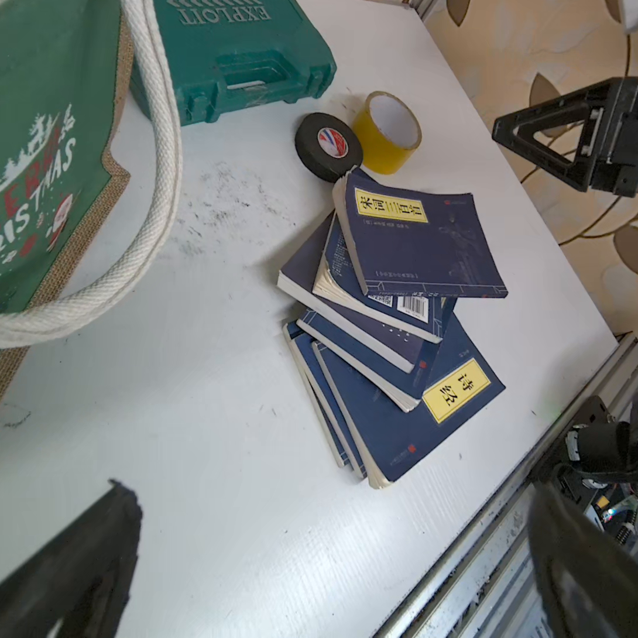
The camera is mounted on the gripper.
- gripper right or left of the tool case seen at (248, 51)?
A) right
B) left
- A) right
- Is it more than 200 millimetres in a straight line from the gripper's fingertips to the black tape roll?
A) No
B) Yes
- B) Yes
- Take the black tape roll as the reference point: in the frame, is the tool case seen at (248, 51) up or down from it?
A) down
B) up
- B) up
